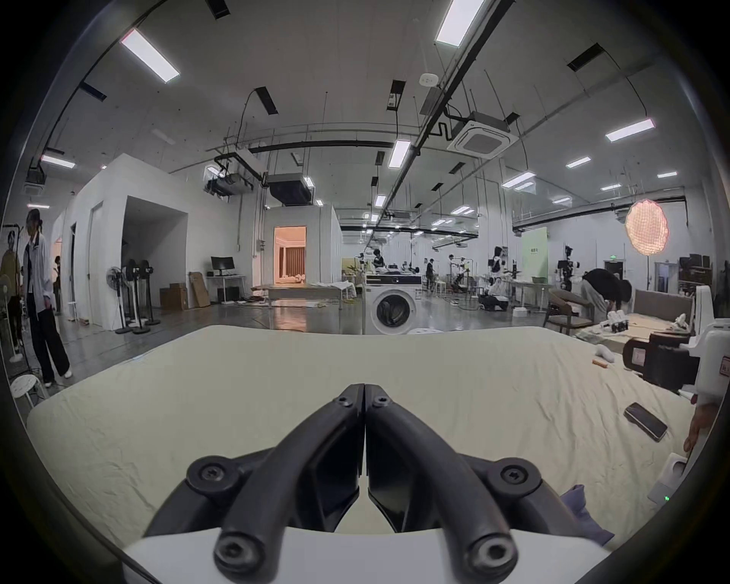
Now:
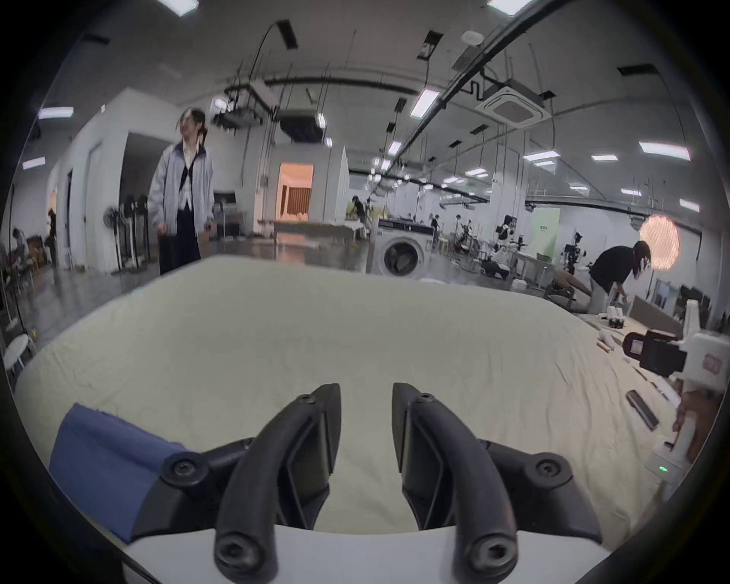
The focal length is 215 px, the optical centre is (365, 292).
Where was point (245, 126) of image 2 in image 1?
[238, 192]
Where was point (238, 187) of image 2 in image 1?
[235, 252]
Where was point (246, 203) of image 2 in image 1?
[245, 268]
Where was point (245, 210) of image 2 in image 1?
[244, 275]
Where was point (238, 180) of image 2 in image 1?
[235, 245]
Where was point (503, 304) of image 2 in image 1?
[488, 343]
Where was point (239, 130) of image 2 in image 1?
[232, 197]
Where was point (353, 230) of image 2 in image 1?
[342, 290]
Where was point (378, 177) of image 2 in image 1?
[369, 230]
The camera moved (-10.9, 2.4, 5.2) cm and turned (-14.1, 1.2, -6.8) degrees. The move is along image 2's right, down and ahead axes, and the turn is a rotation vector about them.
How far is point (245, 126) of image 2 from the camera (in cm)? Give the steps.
In image 1: (238, 192)
Lens distortion: too large to triangulate
Depth by eye ≈ 433.3 cm
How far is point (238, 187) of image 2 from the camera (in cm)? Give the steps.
In image 1: (235, 252)
Lens distortion: too large to triangulate
Depth by eye ≈ 520.4 cm
